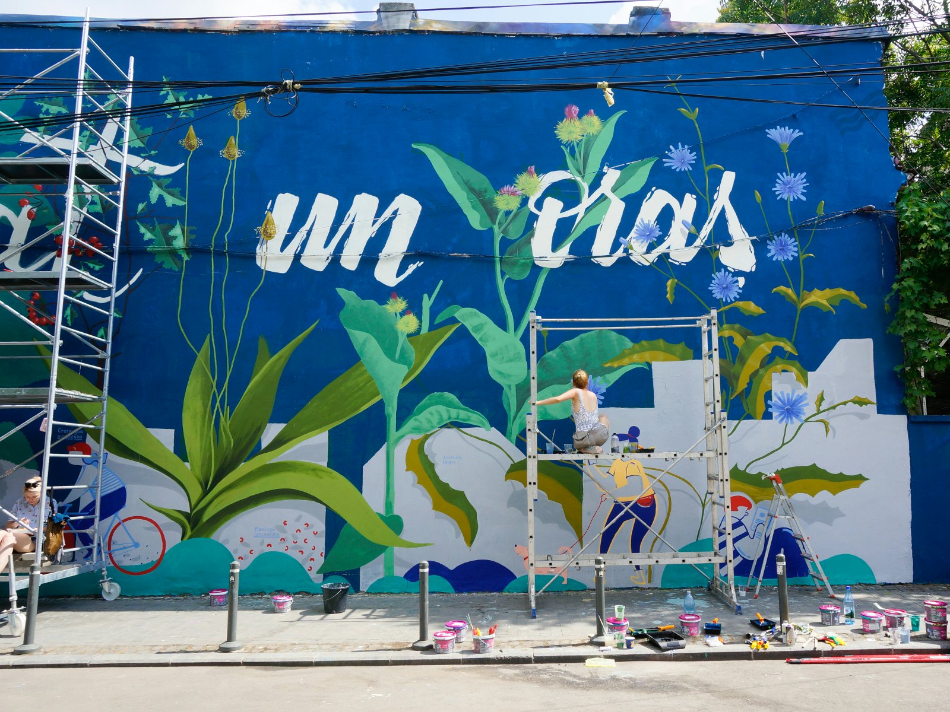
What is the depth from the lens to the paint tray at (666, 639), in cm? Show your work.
Edge pixels: (650, 642), (684, 638)
Physical size across the line of sight ≈ 35.0 cm
Size in the image = √((684 − 650)² + (642 − 638)²) = 34 px
Focal length ≈ 680 px
Distance from the camera = focal length × physical size / size in the image = 680 × 35.0 / 34 = 700.0 cm
